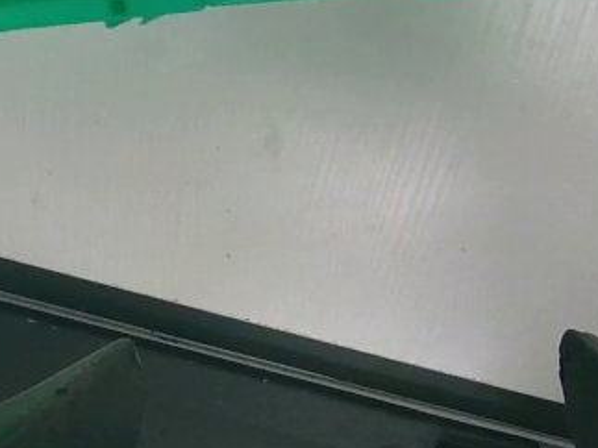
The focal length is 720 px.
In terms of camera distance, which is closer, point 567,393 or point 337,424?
point 567,393

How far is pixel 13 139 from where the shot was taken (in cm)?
42.4

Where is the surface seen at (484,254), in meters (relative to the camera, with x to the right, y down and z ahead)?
(0.106, 0.018, 0.411)

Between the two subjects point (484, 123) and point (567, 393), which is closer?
point (567, 393)

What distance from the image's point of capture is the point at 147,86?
40.0cm

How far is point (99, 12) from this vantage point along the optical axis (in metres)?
0.307

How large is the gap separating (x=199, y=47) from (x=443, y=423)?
273 millimetres

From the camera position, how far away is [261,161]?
40.7 centimetres

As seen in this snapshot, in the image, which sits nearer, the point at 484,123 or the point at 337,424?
the point at 484,123

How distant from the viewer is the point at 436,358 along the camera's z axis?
443 millimetres

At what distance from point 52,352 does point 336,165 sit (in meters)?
0.227

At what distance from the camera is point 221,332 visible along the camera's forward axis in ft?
1.500

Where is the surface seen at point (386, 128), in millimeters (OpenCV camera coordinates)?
(46, -51, 390)

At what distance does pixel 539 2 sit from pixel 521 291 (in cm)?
16.3

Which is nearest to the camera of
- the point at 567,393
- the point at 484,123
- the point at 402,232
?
the point at 567,393

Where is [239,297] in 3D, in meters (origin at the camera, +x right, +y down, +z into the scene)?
(-0.037, 0.046, 0.445)

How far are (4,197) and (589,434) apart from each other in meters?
0.391

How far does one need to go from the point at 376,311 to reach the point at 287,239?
7.1 centimetres

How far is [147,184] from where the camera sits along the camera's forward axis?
42.3cm

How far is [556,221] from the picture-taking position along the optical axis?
0.396 m

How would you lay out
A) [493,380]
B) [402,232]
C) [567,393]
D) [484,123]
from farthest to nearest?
[493,380]
[402,232]
[484,123]
[567,393]

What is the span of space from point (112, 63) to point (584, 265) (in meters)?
0.286

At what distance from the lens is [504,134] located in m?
0.381
